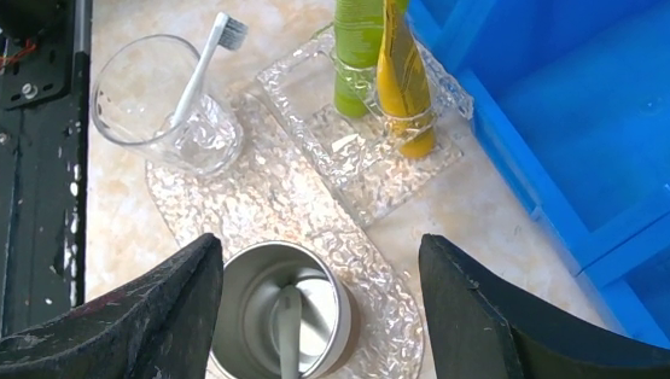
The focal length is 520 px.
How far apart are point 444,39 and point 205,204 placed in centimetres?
21.8

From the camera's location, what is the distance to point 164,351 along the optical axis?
0.318ft

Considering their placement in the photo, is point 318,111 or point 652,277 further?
point 318,111

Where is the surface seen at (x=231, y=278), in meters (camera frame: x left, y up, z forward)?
(0.059, -0.050, 0.297)

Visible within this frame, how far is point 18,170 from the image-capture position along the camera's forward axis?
0.466 metres

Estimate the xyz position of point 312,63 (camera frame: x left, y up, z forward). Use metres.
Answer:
(0.015, 0.083, 0.341)

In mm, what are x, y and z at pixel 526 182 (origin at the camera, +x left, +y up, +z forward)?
(-111, 4, 301)

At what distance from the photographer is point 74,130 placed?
0.469 metres

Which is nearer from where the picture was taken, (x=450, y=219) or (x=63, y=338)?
(x=63, y=338)

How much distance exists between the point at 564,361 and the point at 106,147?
1.498ft

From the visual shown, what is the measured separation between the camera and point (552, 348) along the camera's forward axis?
0.070m

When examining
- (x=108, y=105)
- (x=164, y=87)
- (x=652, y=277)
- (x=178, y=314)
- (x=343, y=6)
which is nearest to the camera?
(x=178, y=314)

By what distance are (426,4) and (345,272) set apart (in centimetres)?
22.5

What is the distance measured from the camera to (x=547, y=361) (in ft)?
0.216

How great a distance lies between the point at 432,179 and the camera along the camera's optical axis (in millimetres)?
370

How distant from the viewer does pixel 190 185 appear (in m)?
0.419

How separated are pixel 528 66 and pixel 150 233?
1.018 feet

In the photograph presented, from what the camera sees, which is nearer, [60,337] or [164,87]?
[60,337]

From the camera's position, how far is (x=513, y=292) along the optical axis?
0.099 m

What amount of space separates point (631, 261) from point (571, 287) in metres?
0.087

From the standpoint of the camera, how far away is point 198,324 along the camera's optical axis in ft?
0.397

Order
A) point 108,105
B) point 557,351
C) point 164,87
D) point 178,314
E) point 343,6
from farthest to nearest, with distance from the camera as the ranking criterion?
point 164,87
point 108,105
point 343,6
point 178,314
point 557,351

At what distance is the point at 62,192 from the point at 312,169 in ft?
0.735
